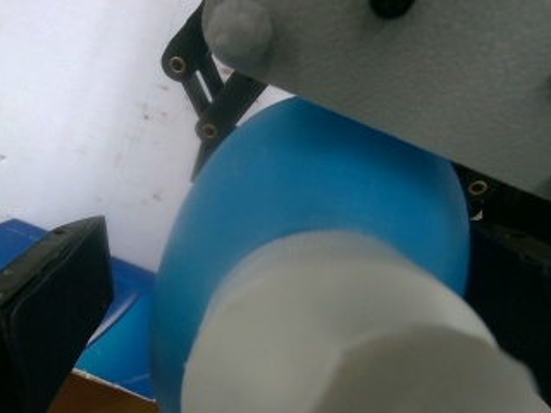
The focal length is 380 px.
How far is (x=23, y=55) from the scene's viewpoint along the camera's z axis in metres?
0.326

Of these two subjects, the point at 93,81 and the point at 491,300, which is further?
the point at 93,81

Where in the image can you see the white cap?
(343, 327)

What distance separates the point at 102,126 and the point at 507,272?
35.0 centimetres

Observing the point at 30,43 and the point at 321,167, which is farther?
the point at 30,43

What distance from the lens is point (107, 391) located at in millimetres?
324

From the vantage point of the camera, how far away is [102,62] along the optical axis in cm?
33.2

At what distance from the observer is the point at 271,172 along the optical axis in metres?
0.076

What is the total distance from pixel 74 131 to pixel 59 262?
1.049 feet

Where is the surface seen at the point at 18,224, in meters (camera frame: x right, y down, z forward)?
(-0.254, 0.018, 0.346)

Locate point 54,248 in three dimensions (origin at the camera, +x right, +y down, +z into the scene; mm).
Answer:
(-48, 9, 77)

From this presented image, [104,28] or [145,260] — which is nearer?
[104,28]

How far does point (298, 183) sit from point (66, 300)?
5.4 cm

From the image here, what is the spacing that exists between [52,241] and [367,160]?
7.1cm

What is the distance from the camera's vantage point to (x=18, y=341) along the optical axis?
59 mm

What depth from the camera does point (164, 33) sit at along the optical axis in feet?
1.080

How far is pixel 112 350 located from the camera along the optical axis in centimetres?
24.4

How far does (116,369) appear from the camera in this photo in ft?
0.752
